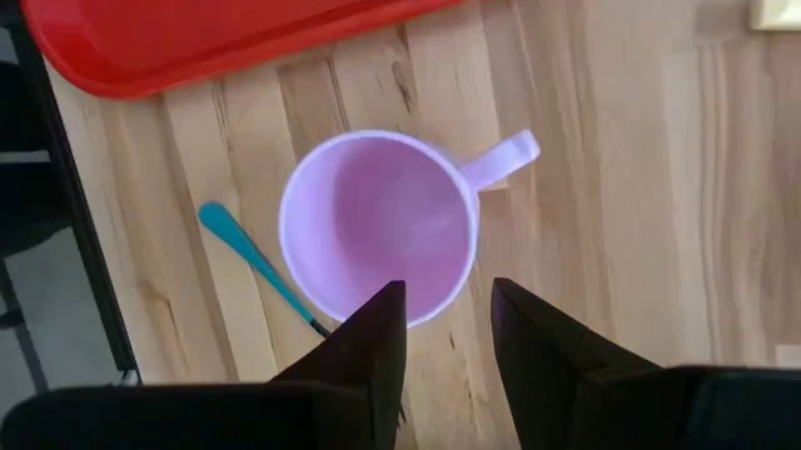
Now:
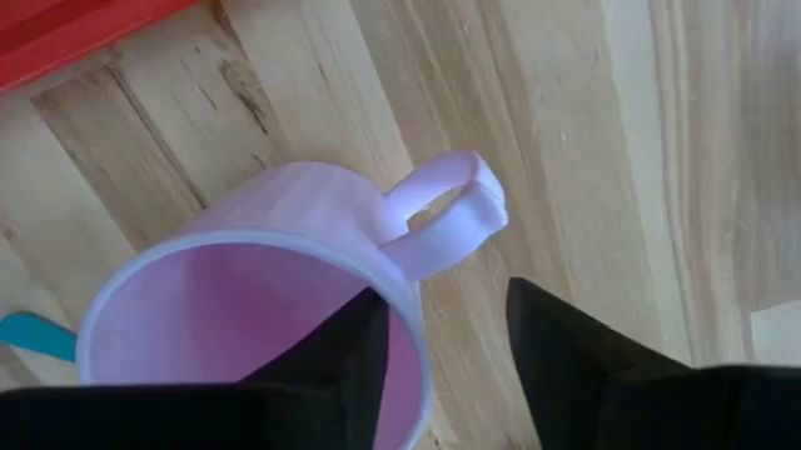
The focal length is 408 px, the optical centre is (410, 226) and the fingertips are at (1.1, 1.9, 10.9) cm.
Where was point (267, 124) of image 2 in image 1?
[411, 107]
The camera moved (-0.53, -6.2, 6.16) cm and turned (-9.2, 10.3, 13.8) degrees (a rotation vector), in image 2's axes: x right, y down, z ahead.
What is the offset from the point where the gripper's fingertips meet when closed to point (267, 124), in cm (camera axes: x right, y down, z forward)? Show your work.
Same point in image 1: (411, 107)
Lens distortion: small
With the camera's turn undone = (411, 107) rotated by (9.2, -10.3, -13.8) degrees = (296, 41)
Shift in y = 41 - 124 = -83 px
Pixels from centre = 41 - 226 = -185 px
Depth = (focal length * move down - pixels from centre * move ahead) / shift = (408 * (-6.2) - (-185) * 6.16) / (-83) = (-2529.6 - (-1139.6)) / (-83) = -1390 / (-83) = 16.7 cm
Right of the camera = (x - centre x) * depth / focal length = (267 - 410) * 16.7 / 408 = -5.9 cm
Down from the camera = (y - centre y) * depth / focal length = (124 - 226) * 16.7 / 408 = -4.2 cm
From the fingertips = (right, down, depth) - fingertips = (-5.9, -4.2, 16.7) - (1.1, 1.9, 10.9) = (-7.0, -6.1, 5.8) cm
Between the fingers? no
